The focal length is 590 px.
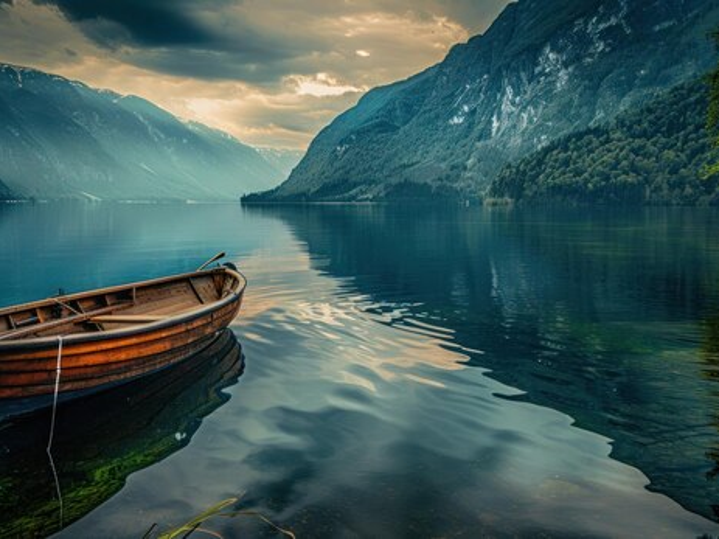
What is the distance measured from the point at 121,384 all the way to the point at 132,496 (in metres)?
5.38

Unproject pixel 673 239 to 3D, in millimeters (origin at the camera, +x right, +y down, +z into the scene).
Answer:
(29814, -2811, 57587)

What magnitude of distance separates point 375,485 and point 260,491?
1.87 metres

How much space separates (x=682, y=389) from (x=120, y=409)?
13003 millimetres

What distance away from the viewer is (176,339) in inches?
614

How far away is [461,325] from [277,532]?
14811mm

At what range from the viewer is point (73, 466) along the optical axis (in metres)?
10.5

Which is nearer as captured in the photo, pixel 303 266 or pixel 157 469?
pixel 157 469

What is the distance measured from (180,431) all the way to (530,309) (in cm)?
1671

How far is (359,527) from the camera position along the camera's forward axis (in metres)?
8.38

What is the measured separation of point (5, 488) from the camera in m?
9.62

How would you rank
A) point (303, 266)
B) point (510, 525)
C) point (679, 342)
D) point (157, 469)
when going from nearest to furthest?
point (510, 525), point (157, 469), point (679, 342), point (303, 266)

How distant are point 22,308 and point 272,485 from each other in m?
9.46

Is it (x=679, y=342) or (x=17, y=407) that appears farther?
(x=679, y=342)

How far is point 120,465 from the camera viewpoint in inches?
416

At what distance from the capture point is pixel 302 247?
56934mm

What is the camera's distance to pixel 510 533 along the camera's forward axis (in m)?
8.25

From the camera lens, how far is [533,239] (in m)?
60.7

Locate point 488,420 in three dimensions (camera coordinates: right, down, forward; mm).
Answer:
(2724, 3196, 12656)

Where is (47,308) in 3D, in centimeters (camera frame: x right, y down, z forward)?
(-881, 110, 1628)

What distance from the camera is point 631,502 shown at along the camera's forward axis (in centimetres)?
903

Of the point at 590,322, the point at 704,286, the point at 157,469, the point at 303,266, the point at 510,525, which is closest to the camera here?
the point at 510,525

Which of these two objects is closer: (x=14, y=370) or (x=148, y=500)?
(x=148, y=500)
